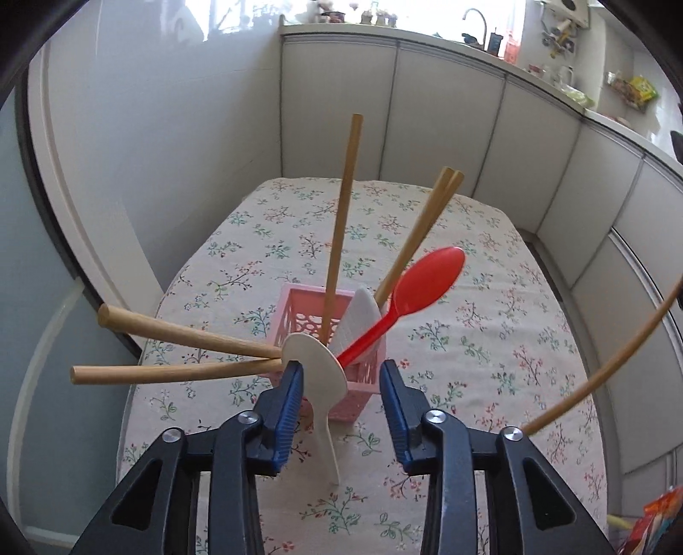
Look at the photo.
Euclidean distance the floral tablecloth @ (490, 299) to the single wooden stick @ (341, 222): 294 mm
Euclidean distance the pink basket @ (298, 316) to pixel (157, 131): 422 mm
Euclidean distance the white rice paddle @ (318, 376) to the red spoon @ (409, 294): 60 mm
Euclidean distance pixel (379, 420) to pixel (321, 476): 77 mm
Euclidean distance pixel (135, 308) to pixel (163, 198): 264 mm
Euclidean distance pixel (275, 228) to pixel (395, 295): 339 mm
the floral tablecloth @ (490, 299) observed depth: 354 mm
pixel (275, 228) farther than the single wooden stick @ (341, 222) by: 249 mm
